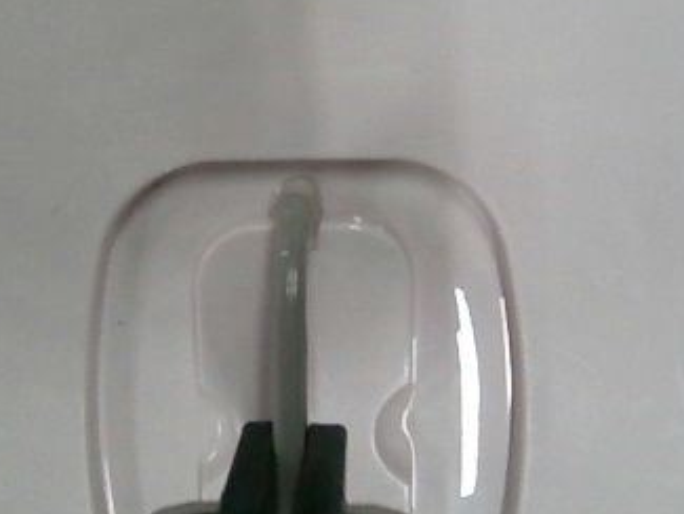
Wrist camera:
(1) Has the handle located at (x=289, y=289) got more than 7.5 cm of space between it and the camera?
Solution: Yes.
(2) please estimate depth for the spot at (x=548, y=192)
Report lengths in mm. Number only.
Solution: 193
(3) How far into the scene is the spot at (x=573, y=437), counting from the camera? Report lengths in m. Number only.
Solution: 0.203
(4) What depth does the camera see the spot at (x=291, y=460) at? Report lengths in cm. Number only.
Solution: 15.6
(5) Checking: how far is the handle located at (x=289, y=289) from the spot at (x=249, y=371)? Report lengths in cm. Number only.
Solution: 3.2
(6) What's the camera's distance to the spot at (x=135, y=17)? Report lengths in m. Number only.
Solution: 0.181
